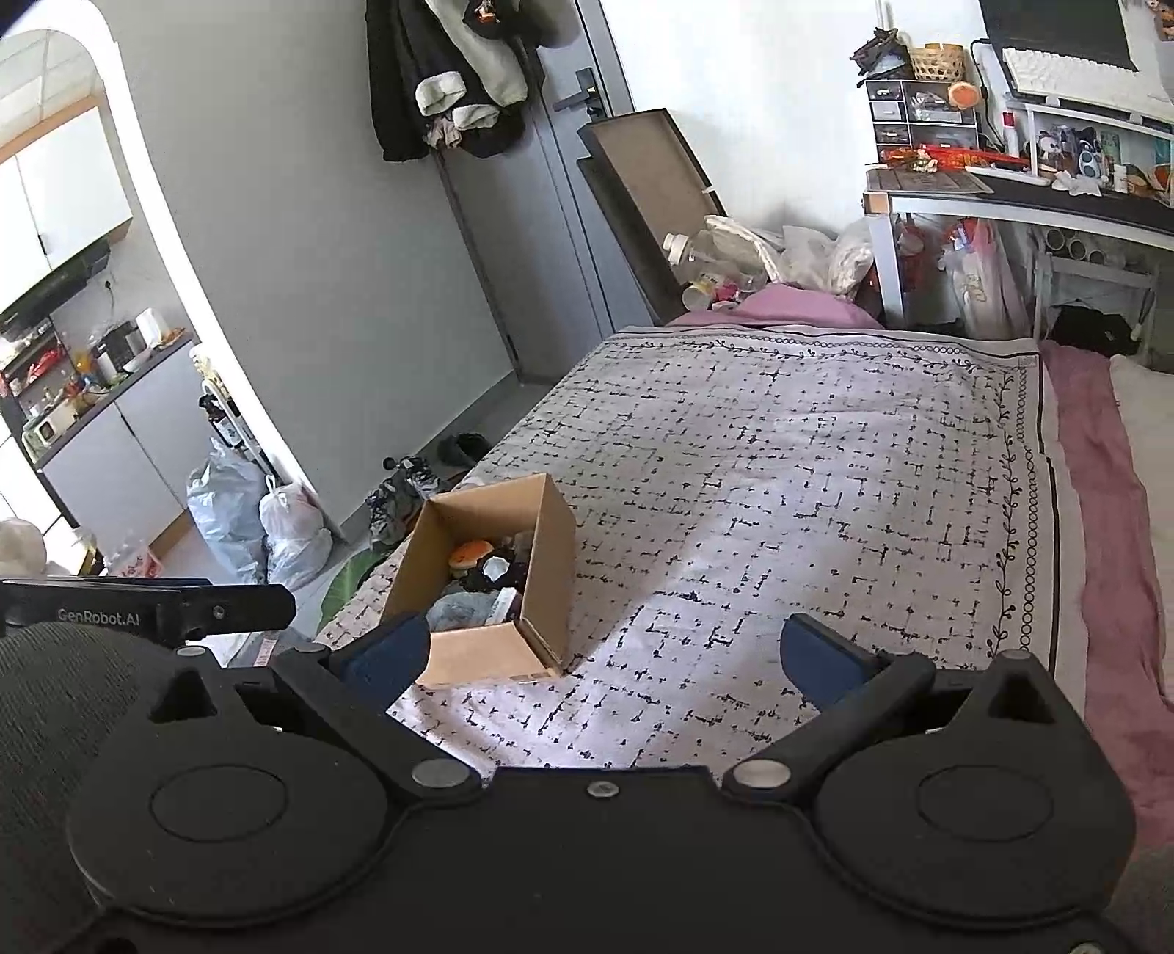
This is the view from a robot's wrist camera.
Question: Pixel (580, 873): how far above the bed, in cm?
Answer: 34.6 cm

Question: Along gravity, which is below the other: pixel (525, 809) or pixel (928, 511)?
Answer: Pixel (928, 511)

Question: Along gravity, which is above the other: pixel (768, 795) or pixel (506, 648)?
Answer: Pixel (768, 795)

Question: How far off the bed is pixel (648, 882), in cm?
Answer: 34.4 cm

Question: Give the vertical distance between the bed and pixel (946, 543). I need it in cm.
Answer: 0.0 cm

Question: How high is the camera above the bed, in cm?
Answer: 39.7 cm

